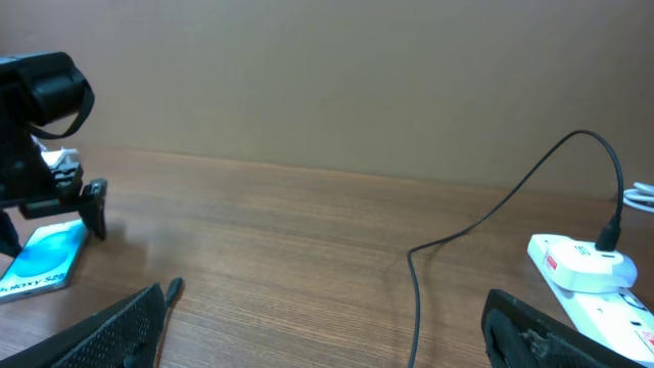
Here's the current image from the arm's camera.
In the camera's image, would moving the white adapter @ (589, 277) straight to the right head it toward the phone? no
Pulling the phone to centre it in the picture: is the leading edge its left or right side? right
Which side of the gripper, left or right, faces away from the white adapter in the camera image? left
